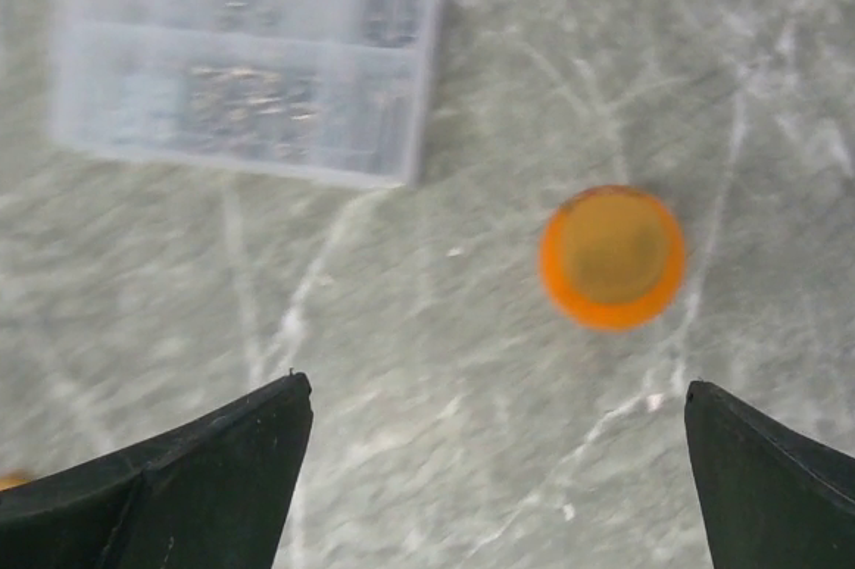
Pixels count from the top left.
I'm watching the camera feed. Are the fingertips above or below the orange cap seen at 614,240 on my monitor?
Below
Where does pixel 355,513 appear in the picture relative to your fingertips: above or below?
Below
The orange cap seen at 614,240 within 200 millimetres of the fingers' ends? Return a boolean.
True
